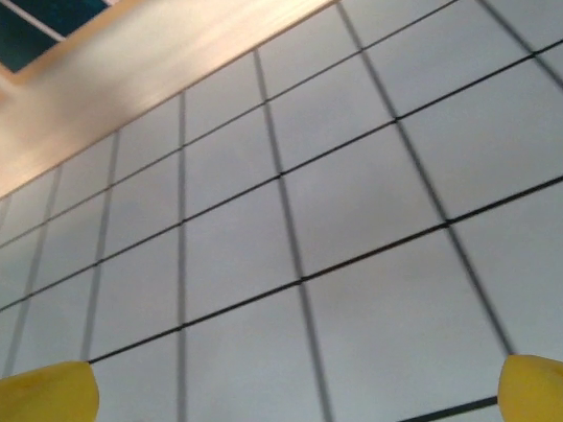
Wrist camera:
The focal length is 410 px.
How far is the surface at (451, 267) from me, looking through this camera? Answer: 23.3 centimetres
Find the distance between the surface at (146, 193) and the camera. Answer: 41.7 centimetres
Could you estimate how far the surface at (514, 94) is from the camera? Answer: 27.6 centimetres
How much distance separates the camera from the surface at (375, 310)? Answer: 24.1 centimetres
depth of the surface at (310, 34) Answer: 42.8 centimetres
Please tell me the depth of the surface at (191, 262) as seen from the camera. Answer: 33.5 centimetres
